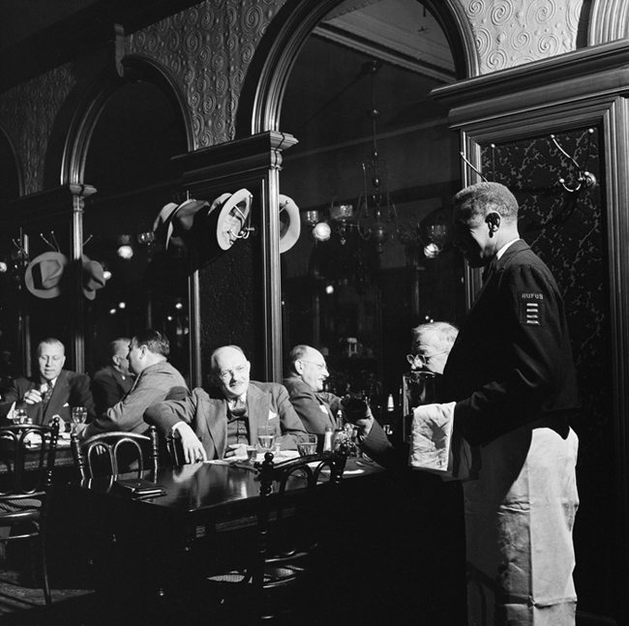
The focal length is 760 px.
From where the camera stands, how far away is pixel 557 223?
384 centimetres

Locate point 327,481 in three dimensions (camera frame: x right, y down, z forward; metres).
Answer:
(0.06, 0.76, 3.42)

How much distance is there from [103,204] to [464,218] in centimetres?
1289

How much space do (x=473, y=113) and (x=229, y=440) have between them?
2.28 metres

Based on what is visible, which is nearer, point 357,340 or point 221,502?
point 221,502

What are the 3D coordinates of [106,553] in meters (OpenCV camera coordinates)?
(-0.99, 1.15, 3.63)

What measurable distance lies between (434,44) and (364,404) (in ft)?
22.8

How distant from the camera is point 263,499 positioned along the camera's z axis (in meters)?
2.81

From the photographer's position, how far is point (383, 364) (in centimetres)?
1117

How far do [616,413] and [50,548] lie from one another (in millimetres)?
3629

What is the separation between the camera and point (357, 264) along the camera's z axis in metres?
11.4

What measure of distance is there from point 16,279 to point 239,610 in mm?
6558

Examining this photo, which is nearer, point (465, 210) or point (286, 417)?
point (465, 210)

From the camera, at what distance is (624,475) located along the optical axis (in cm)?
356

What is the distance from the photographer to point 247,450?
412 cm

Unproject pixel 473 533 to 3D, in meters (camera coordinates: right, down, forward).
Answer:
(0.56, 0.78, 2.70)

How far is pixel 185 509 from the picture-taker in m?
2.87

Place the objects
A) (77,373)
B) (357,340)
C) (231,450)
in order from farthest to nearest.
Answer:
(357,340) → (77,373) → (231,450)

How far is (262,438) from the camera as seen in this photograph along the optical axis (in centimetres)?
395

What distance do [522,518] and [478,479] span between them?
0.20 meters

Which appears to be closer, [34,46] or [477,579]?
[477,579]

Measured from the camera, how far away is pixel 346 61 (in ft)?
28.4

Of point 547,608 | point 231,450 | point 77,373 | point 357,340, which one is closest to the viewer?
point 547,608
